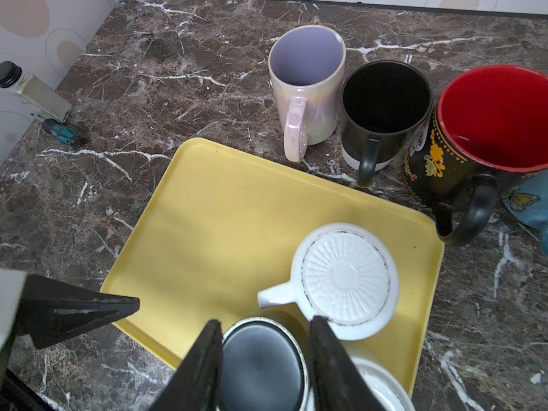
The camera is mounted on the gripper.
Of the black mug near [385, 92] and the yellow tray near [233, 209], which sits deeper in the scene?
The yellow tray is further.

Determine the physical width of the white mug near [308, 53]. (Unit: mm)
75 millimetres wide.

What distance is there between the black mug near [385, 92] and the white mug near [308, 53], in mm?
Looks like 104 millimetres.

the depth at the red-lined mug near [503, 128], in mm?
That's 258 millimetres.

